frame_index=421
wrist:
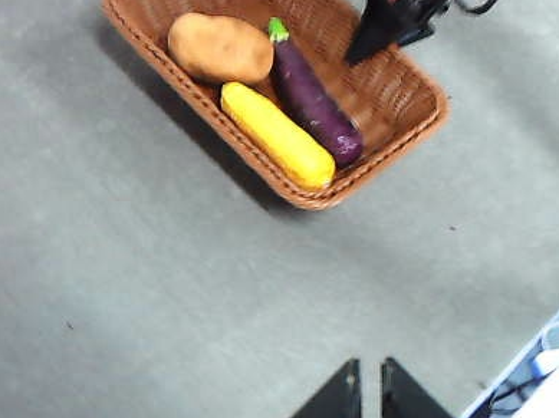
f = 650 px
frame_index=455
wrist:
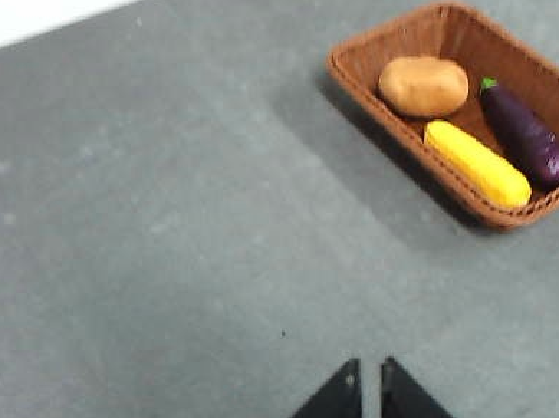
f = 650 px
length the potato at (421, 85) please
9.8 cm
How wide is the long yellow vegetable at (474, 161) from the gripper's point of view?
3.5 cm
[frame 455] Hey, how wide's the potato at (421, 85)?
6.7 cm
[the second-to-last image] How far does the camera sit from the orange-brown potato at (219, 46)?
61.6 cm
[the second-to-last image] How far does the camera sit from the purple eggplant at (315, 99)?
61.3 cm
